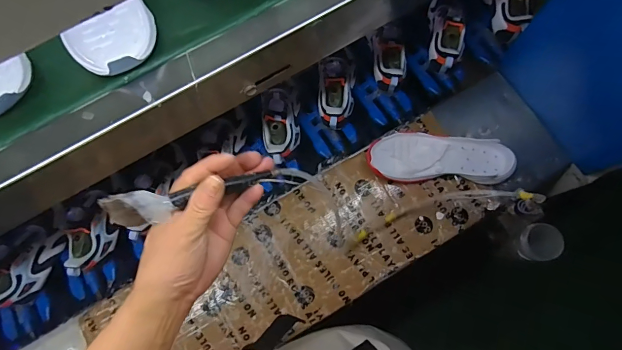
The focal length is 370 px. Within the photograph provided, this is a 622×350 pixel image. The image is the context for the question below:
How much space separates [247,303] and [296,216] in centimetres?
17.8

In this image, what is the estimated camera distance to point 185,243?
12.42 inches

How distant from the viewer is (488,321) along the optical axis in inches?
47.97

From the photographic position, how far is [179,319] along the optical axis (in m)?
0.34

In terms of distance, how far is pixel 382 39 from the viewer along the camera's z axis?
706mm

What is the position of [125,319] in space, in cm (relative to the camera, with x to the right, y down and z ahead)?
(-15.9, 12.5, 31.7)

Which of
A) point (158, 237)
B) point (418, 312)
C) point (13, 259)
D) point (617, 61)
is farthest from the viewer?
point (418, 312)

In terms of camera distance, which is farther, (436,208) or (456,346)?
(456,346)

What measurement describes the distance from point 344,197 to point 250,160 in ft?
1.16

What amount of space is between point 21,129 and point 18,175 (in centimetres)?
4.8

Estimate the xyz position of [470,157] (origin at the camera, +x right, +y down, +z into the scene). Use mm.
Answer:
(293, -31, 674)

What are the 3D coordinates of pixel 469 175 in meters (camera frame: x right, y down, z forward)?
(0.289, 0.001, 0.671)

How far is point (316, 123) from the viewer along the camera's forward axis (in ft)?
2.51

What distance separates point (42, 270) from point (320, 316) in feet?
1.68

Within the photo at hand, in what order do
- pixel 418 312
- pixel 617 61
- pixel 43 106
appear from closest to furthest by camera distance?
pixel 43 106
pixel 617 61
pixel 418 312

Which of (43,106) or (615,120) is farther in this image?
(615,120)

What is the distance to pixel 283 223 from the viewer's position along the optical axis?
0.68m

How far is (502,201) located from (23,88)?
0.72m

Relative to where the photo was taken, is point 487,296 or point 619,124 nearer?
point 619,124

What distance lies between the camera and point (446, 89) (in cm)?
76.7

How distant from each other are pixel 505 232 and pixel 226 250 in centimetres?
58.7

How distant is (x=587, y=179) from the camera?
0.67 m

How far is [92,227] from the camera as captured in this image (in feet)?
2.14
